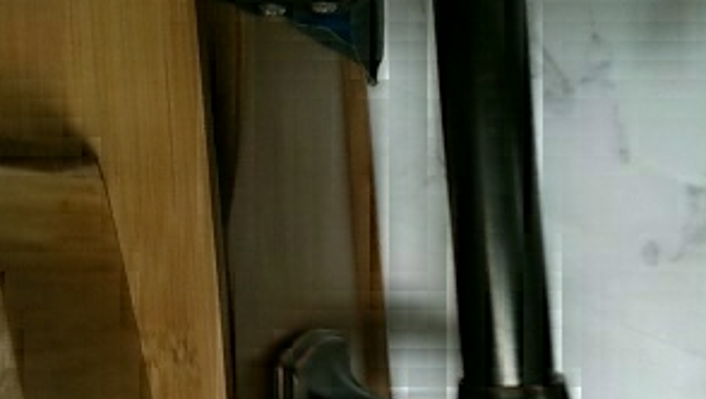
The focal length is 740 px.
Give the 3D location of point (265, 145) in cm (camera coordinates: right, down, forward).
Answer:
(-2.0, -1.2, 16.9)

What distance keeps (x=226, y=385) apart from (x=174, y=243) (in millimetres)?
26

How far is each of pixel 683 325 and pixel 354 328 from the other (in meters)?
0.103

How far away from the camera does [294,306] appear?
0.176 meters

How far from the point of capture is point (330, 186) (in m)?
0.216

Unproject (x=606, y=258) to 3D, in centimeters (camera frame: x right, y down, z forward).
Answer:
(8.1, 1.9, 23.2)

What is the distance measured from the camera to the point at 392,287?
25.2 centimetres

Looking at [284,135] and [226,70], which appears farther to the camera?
[284,135]

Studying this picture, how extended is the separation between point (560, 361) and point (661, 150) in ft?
0.246

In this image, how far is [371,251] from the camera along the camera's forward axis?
9.75 inches

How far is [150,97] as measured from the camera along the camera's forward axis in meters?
0.134

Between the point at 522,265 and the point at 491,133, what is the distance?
0.099 feet

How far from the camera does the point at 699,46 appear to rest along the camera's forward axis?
0.745ft

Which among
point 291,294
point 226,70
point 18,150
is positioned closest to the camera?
point 18,150

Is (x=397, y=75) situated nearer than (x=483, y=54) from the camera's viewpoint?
No

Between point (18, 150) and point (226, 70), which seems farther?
point (226, 70)

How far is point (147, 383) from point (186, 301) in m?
0.016

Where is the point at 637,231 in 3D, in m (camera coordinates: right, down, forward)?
(0.090, 0.010, 0.230)

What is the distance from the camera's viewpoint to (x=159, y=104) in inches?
5.27

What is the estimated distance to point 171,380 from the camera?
131 mm

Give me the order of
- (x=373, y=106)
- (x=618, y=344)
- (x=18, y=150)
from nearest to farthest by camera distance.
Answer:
(x=18, y=150)
(x=618, y=344)
(x=373, y=106)

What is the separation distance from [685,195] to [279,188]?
0.132m

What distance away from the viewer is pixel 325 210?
209mm
